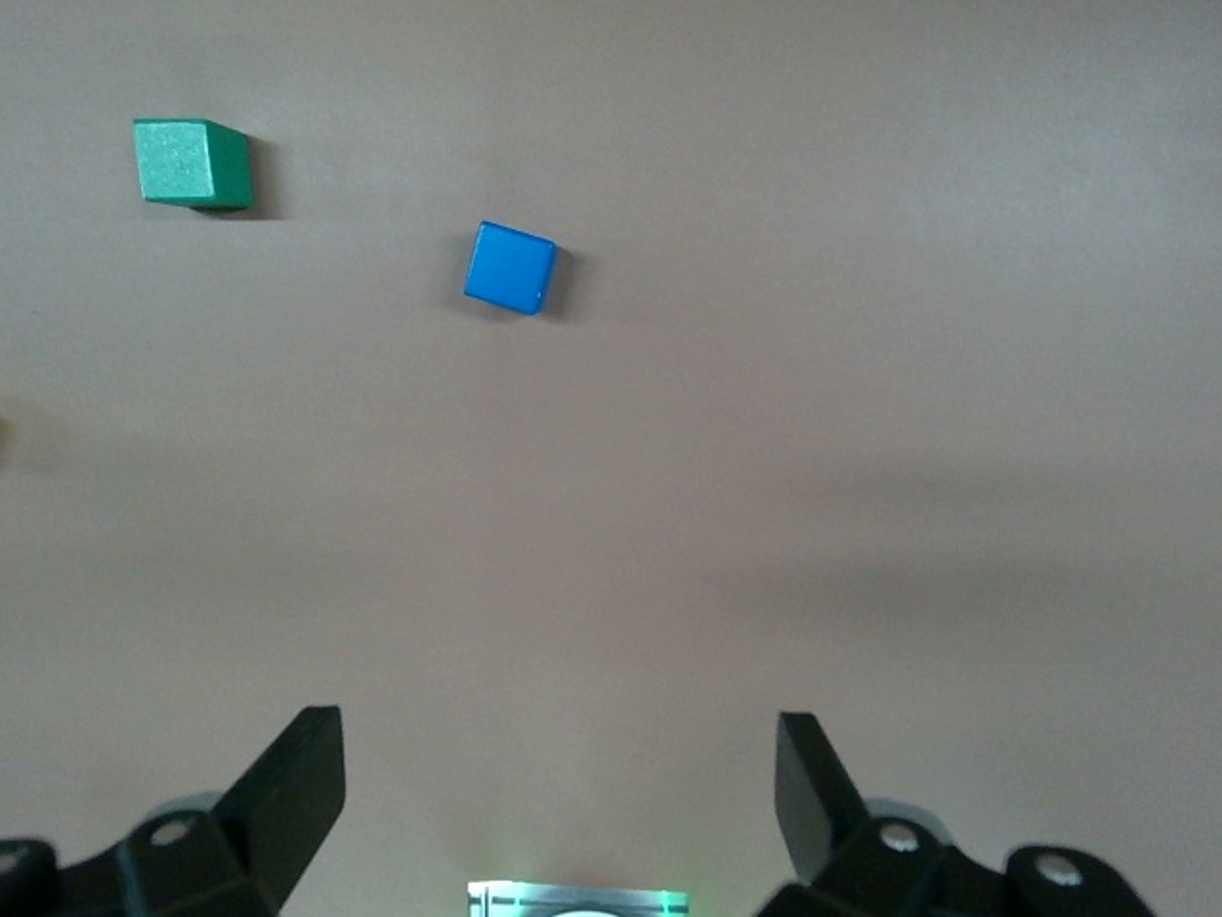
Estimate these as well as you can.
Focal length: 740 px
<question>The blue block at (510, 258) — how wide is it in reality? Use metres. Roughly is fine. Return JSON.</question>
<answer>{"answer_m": 0.05}</answer>
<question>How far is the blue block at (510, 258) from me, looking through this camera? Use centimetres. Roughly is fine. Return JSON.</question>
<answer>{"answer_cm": 48}</answer>
